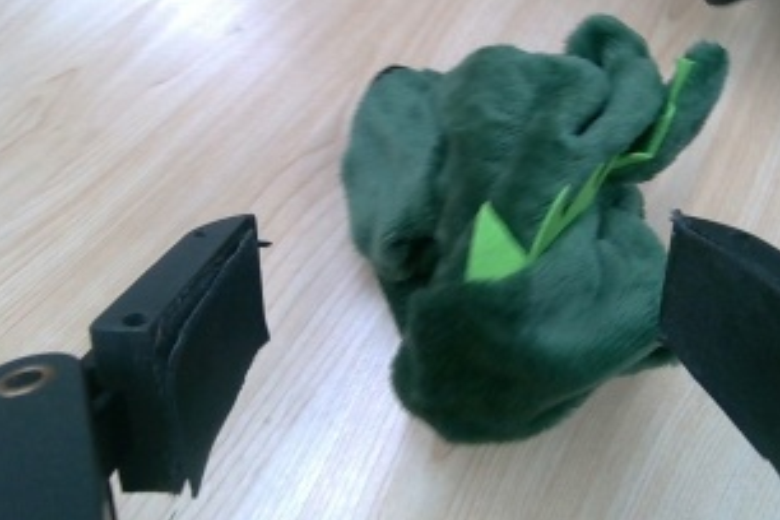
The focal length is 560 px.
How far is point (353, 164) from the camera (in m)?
0.226
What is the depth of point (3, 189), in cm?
27.8
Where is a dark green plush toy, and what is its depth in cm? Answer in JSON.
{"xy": [505, 146], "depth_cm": 16.1}
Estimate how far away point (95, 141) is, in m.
0.290
